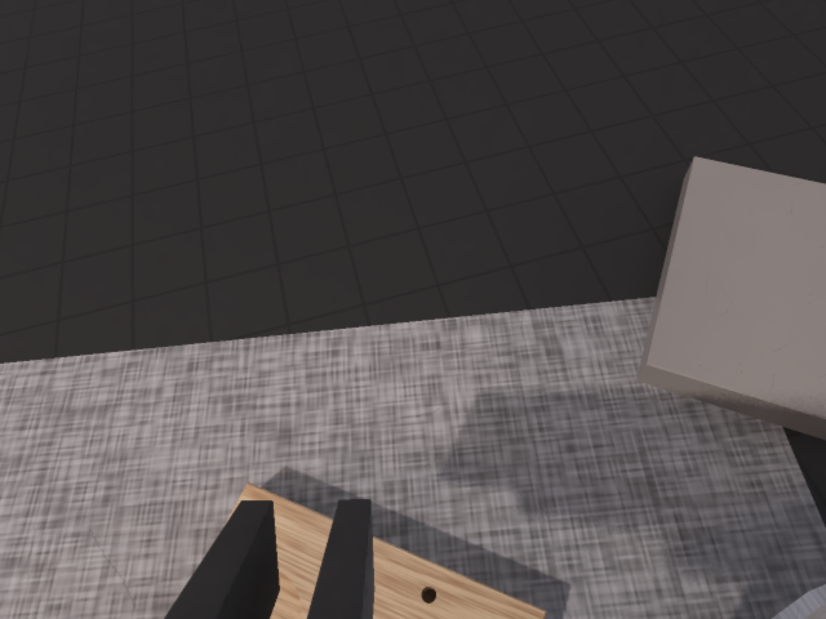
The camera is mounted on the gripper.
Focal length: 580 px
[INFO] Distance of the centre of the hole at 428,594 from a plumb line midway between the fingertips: 0.025 m
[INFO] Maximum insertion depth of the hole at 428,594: 0.008 m
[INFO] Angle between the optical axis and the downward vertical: 31 degrees
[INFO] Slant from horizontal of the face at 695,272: 0 degrees
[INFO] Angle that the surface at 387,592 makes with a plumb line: 90 degrees
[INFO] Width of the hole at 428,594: 0.004 m
